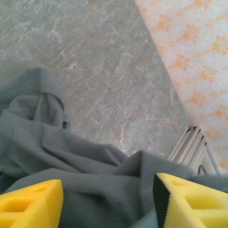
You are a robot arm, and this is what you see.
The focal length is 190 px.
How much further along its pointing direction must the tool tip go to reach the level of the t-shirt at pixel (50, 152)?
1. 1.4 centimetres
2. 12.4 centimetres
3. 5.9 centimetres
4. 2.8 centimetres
2.
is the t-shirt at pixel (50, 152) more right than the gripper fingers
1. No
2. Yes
1.
